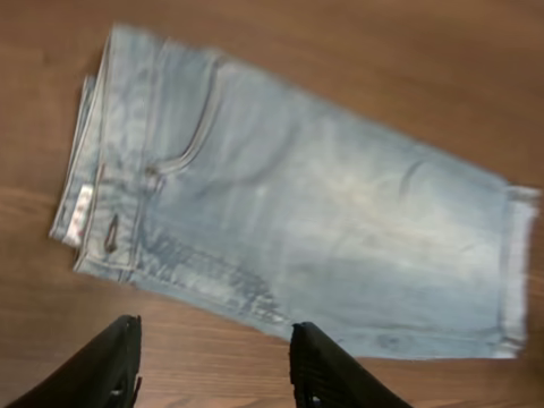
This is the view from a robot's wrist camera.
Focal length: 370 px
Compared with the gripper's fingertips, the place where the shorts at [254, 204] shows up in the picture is higher.
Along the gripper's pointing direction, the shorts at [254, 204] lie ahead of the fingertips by 26 centimetres.
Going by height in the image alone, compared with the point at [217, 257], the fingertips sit lower.
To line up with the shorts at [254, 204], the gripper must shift right.
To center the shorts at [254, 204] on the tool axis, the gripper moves 4 centimetres right and 9 centimetres down.
